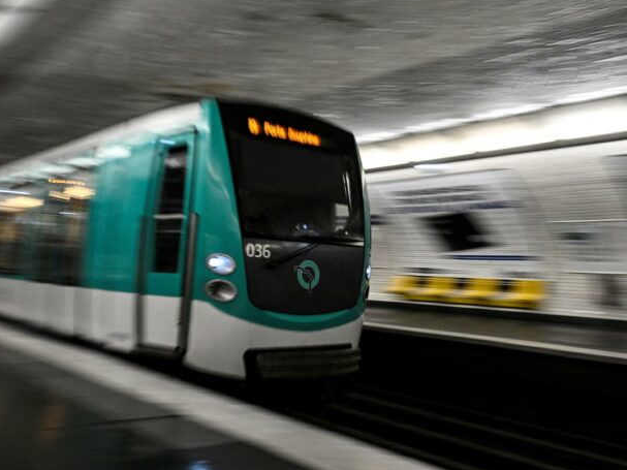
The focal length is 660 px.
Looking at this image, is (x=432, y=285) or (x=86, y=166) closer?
(x=86, y=166)

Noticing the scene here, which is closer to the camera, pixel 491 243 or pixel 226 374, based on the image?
pixel 226 374

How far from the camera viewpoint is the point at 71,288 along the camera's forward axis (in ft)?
25.7

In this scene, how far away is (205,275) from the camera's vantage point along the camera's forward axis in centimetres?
565

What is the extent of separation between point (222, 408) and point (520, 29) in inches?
186

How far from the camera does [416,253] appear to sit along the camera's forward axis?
607 inches

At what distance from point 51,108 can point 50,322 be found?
500 centimetres

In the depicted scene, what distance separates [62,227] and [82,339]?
158 centimetres

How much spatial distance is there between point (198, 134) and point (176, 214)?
2.41ft

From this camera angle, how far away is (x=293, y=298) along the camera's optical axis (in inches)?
235

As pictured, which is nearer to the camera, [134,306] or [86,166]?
[134,306]

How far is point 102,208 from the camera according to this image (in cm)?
714

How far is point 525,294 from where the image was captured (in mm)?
12850

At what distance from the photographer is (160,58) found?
8.76 meters

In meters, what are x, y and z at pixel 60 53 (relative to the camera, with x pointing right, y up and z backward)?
(-3.33, 2.39, -8.79)

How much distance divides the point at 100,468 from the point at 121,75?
7.40 metres

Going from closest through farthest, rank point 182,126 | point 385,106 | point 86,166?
point 182,126
point 86,166
point 385,106

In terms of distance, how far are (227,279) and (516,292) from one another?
8.78 metres

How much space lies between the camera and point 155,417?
4.41 meters

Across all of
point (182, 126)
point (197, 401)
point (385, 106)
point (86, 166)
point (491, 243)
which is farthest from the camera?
point (491, 243)

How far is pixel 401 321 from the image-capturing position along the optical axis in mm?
12239

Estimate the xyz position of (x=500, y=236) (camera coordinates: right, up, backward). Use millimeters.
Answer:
(3773, -21, -13309)

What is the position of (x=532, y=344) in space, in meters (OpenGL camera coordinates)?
(2.87, -1.43, -8.62)
